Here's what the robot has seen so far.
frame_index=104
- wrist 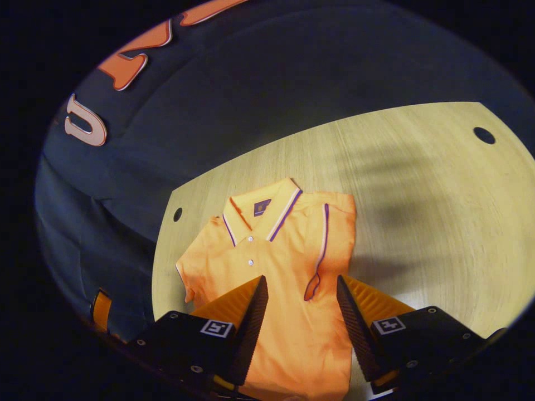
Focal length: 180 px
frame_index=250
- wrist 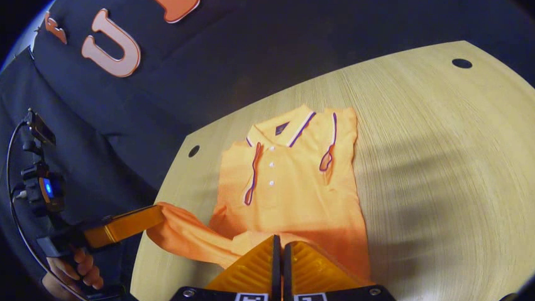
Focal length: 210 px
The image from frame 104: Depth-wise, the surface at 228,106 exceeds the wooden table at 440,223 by 0.153 meters.
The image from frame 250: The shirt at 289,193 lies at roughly 0.315 meters from the camera.
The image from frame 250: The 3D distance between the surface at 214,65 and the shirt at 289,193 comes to 0.440 meters.
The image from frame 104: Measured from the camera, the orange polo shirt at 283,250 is 0.259 meters away.
